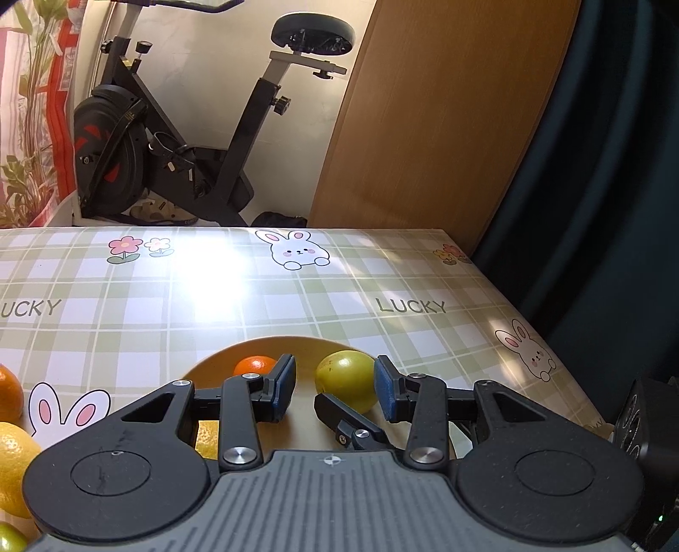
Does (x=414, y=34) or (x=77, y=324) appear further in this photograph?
(x=414, y=34)

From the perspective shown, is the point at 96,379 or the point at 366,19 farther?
the point at 366,19

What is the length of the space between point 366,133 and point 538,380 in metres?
0.43

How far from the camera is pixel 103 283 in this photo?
0.24 m

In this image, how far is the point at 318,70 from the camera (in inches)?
28.04

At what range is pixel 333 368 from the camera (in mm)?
200

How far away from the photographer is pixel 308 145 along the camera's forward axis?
117.9 centimetres

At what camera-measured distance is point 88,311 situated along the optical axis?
21.6 centimetres

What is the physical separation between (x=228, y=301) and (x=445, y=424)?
9.46 inches

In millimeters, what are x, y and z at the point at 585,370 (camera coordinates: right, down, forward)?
(355, 118, 328)

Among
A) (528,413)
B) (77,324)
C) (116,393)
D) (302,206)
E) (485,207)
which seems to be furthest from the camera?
(302,206)

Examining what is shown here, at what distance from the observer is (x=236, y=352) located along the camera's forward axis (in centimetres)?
20.9

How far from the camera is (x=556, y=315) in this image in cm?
39.4

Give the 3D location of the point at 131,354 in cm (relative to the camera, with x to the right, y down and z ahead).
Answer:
(-15.3, 5.2, 20.4)

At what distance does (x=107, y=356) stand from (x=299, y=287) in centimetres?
19.4

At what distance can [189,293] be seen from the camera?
0.27 metres

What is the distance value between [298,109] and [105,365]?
3.830 ft

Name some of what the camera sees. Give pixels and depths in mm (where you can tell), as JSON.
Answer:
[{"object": "checked tablecloth", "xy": [212, 289], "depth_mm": 283}, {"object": "tan plate", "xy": [272, 346], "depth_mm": 223}, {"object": "wooden panel", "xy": [437, 115], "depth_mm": 422}, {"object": "exercise bike", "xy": [178, 140]}, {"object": "yellow-green round fruit", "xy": [346, 378], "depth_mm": 194}, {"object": "small orange", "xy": [255, 365]}]
